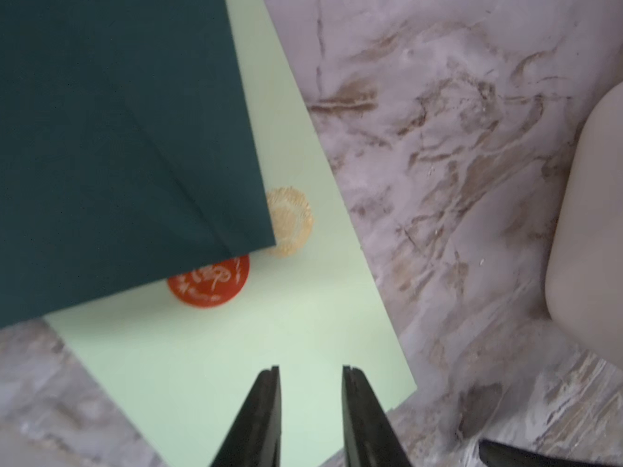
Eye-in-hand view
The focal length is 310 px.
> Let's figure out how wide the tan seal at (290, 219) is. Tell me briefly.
My estimate is 1.7cm.
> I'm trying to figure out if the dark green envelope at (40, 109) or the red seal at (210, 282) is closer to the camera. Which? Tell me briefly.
The dark green envelope, by the look of it.
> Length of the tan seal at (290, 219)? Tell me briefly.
2.6cm or so.
